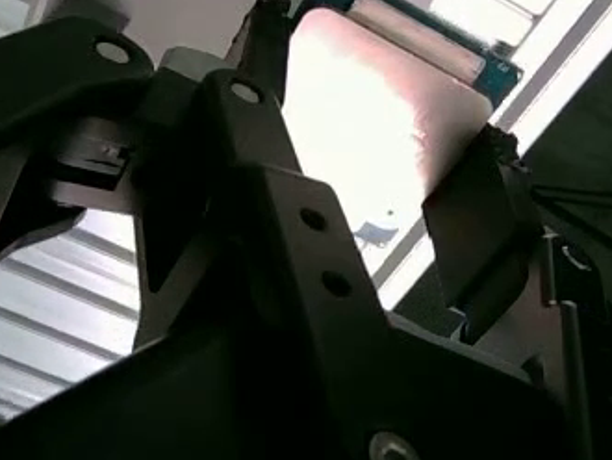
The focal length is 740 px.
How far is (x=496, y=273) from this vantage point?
128 mm

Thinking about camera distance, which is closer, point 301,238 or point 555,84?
point 301,238

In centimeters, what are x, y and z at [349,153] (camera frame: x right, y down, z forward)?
(0.9, -1.6, 14.8)

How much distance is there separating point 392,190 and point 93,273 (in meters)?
0.298

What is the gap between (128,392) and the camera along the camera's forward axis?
6.8 cm

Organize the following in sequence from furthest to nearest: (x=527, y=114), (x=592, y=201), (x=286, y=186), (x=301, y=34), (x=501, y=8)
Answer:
(x=592, y=201) → (x=527, y=114) → (x=501, y=8) → (x=301, y=34) → (x=286, y=186)

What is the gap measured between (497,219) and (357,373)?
70mm

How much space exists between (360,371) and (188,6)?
0.873ft

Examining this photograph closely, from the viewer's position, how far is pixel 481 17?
0.308 metres

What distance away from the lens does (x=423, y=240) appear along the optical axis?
0.385m

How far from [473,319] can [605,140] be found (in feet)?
4.154

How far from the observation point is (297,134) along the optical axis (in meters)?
0.145

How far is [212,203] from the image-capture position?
0.094 m

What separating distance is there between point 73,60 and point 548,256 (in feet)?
0.249

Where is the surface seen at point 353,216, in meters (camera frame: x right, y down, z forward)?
(0.010, -0.003, 0.158)

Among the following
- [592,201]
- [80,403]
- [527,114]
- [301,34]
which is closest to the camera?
[80,403]

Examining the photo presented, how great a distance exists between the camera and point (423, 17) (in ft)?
0.437

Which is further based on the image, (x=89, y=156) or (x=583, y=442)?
(x=89, y=156)

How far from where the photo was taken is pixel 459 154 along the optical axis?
0.486ft

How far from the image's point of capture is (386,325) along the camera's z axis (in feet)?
0.255

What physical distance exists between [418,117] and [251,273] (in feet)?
0.237

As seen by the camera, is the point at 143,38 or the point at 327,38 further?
the point at 143,38

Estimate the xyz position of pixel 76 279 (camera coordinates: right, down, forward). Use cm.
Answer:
(-12.8, 2.7, 41.9)
